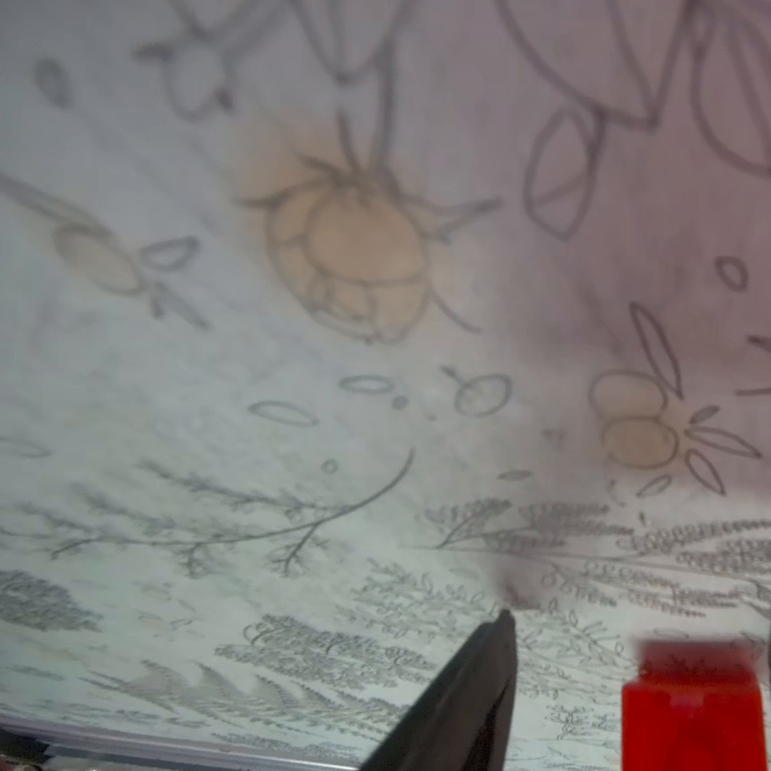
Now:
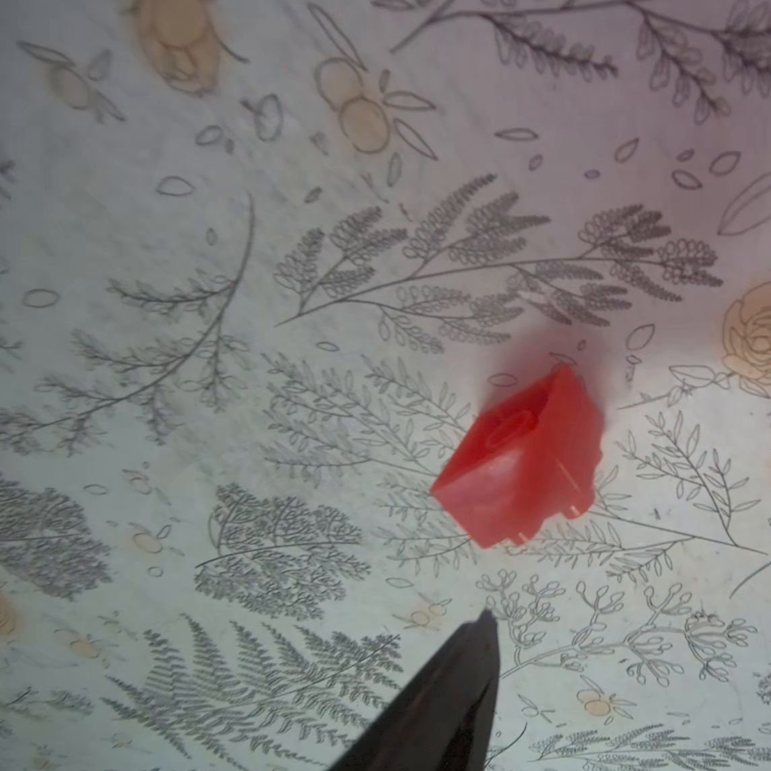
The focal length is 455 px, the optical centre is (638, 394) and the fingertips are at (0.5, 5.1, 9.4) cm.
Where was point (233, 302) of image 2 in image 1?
[342, 519]
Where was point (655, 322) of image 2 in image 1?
out of view
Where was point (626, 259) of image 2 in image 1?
out of view
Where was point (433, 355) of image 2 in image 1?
[599, 605]
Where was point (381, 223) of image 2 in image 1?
[601, 517]
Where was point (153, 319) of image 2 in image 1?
[208, 502]
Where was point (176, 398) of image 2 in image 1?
[226, 558]
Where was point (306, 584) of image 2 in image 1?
[354, 674]
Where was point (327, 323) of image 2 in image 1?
[473, 560]
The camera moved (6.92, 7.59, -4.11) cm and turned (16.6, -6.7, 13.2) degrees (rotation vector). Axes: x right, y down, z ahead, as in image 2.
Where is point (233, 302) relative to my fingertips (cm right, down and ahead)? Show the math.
Match in image 1: (342, 519)
Lens distortion: small
Without the rotation = (342, 519) rotated by (-16.6, 6.7, -13.2) degrees = (429, 730)
Parallax in y = 730 - 302 = 428 px
Pixels from centre = 730 - 394 = 336 px
Depth = (focal length * move down - pixels from centre * move ahead) / parallax = (455 * 7.59 - 336 * (-4.11)) / 428 = (3453.45 - (-1380.96)) / 428 = 4834.41 / 428 = 11.3 cm
Right of the camera ~ -10.1 cm
Down from the camera ~ -2.1 cm
From the fingertips = (right, down, depth) - fingertips = (-10.1, -2.1, 11.3) - (0.5, 5.1, 9.4) = (-10.6, -7.2, 1.9) cm
Would closing now pinch that exact spot? no
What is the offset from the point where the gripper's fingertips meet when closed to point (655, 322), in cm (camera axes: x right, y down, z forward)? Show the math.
Match in image 1: out of view, so can't triangulate
Depth by eye ~ 11.4 cm
Right of the camera = (x - centre x) * depth / focal length = (655 - 638) * 11.4 / 455 = 0.4 cm
Down from the camera = (y - centre y) * depth / focal length = (322 - 394) * 11.4 / 455 = -1.8 cm
From the fingertips = (right, down, depth) - fingertips = (0.4, -1.8, 11.4) - (0.5, 5.1, 9.4) = (-0.1, -6.9, 2.0) cm
Would closing now pinch that exact spot? no
